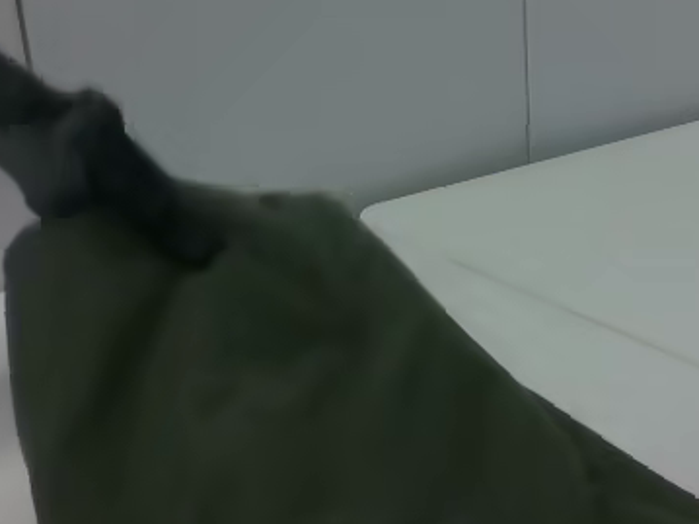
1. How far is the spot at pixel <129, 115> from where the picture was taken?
About 79.2cm
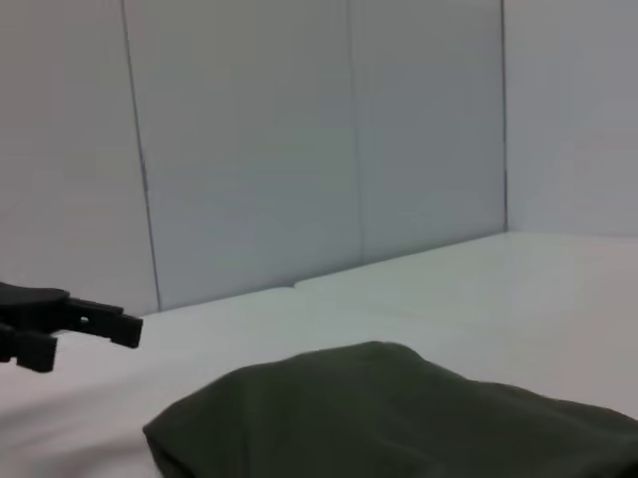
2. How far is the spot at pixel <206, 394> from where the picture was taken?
About 50.5cm
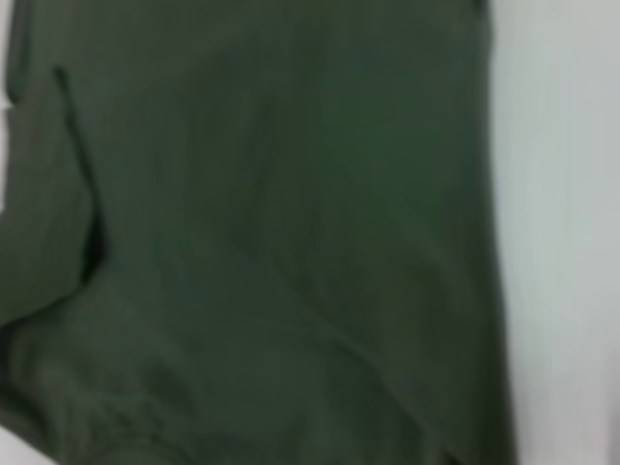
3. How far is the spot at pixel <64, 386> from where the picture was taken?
About 47.0cm
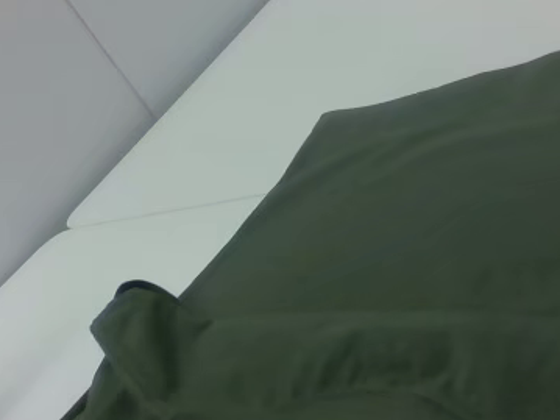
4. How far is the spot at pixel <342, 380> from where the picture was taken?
About 43.1cm
